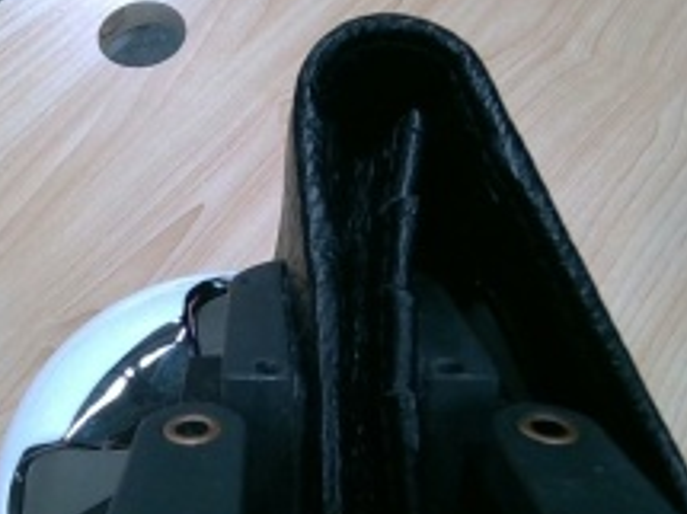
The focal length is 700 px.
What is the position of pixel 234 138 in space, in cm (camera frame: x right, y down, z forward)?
(-5.6, -6.0, 35.2)

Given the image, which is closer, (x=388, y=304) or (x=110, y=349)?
(x=388, y=304)

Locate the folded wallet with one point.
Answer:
[391, 199]

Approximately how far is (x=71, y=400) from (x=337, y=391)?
11.5 cm

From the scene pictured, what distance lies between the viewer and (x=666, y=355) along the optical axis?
0.315 m

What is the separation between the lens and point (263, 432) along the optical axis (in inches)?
3.07

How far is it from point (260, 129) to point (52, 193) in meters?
0.109

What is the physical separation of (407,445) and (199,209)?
269 mm

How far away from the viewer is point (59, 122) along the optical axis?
0.349m

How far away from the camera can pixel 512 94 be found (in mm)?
377

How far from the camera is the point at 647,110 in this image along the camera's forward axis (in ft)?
1.241

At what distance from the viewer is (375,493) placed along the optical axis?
0.078 meters

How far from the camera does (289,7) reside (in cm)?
39.6

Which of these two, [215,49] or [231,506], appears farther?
[215,49]

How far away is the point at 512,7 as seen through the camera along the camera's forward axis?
1.334ft

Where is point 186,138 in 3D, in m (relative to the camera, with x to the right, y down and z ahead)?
(-0.081, -0.060, 0.350)

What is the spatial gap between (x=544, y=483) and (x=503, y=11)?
1.250 feet

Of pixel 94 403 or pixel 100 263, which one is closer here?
pixel 94 403
